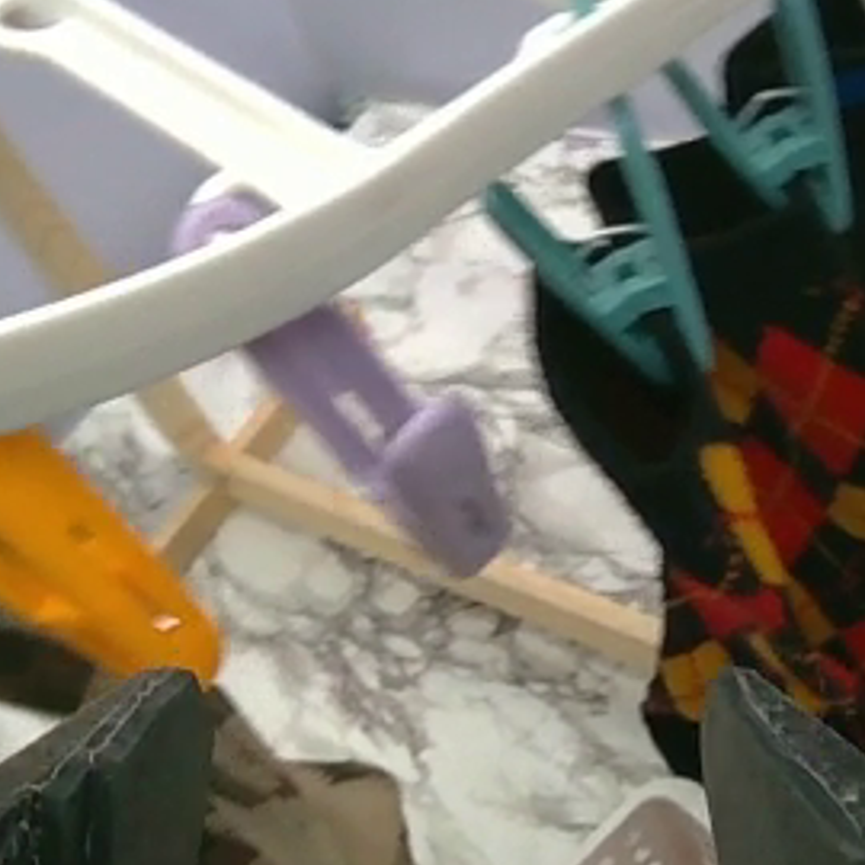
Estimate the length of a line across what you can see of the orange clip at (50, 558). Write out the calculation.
Physical size ≈ 2.3 cm
Edges: (16, 613), (95, 489)
Apparent size = √((95 − 16)² + (613 − 489)²) = 147 px
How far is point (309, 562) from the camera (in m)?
0.697
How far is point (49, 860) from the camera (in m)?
0.098
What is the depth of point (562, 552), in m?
0.649
